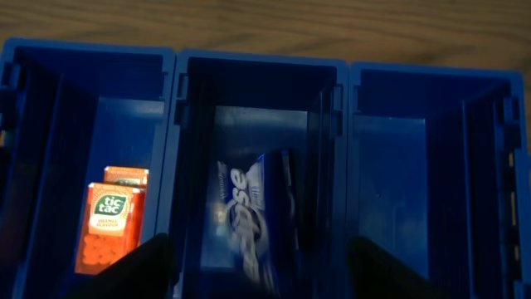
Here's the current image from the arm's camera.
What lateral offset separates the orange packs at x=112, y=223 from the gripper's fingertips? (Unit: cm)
left by 11.0 centimetres
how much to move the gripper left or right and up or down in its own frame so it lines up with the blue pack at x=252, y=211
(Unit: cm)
left by 0.9 centimetres, then down by 5.0 centimetres
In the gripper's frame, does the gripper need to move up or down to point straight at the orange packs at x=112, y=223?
down
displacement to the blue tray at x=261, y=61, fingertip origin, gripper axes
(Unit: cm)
left by 0.4 centimetres, then up by 4.4 centimetres, then forward by 9.8 centimetres
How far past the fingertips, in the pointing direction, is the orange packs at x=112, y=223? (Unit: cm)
around 7.0 centimetres
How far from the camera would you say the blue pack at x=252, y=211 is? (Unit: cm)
around 18.6 centimetres
